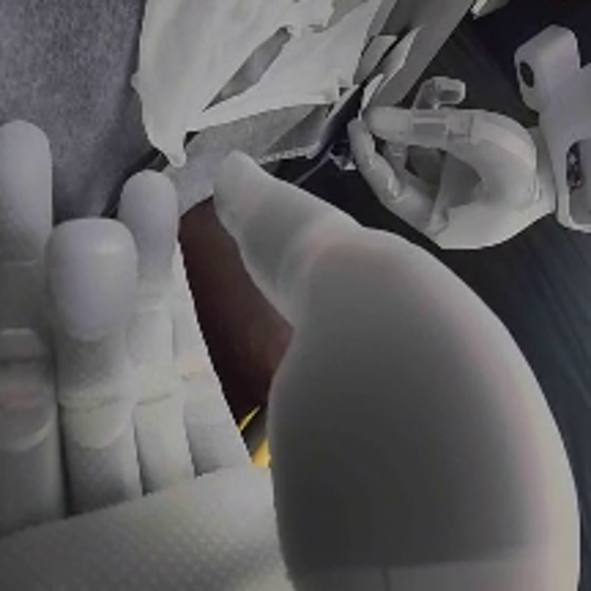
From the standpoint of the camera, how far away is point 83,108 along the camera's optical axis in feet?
0.339

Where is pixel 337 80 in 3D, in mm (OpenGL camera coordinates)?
(33, 126, -254)

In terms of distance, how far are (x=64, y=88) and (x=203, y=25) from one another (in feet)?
0.166

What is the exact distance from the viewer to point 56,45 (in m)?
0.079

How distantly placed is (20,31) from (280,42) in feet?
0.435

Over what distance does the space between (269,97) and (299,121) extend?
65 millimetres

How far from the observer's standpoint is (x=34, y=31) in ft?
0.229

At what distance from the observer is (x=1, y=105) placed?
0.075 metres

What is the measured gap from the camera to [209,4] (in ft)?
0.359

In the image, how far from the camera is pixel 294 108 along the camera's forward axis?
23.6 centimetres

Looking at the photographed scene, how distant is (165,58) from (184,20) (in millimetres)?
13

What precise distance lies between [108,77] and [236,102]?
0.261 ft

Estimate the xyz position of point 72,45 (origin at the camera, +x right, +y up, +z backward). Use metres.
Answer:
(-0.062, 0.058, -0.083)

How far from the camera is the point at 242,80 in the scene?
0.540 feet

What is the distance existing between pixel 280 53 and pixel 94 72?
10.9cm

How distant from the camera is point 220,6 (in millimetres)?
114

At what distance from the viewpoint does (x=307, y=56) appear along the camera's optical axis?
204 millimetres

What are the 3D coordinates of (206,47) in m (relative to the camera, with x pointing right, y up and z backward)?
(-0.032, 0.073, -0.121)
